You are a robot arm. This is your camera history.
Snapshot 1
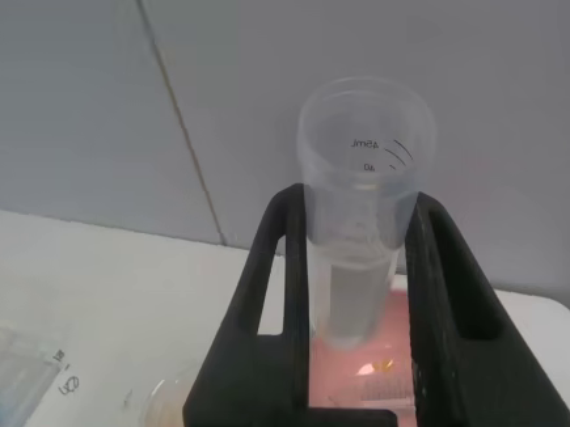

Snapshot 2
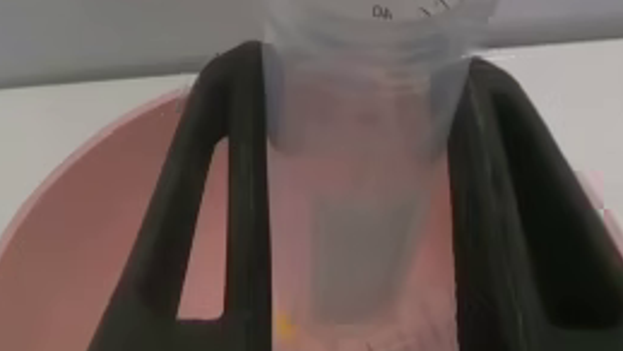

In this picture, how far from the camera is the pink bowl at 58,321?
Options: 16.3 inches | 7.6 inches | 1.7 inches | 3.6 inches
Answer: 7.6 inches
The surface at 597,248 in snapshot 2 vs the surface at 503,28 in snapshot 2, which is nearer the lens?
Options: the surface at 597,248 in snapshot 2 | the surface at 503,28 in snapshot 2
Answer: the surface at 597,248 in snapshot 2
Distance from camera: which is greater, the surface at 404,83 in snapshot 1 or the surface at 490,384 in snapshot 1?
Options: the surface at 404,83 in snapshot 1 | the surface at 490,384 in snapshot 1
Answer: the surface at 404,83 in snapshot 1
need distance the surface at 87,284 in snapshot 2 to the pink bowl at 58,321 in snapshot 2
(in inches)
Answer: 0.5 inches
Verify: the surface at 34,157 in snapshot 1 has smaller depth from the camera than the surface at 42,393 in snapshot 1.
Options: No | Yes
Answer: No
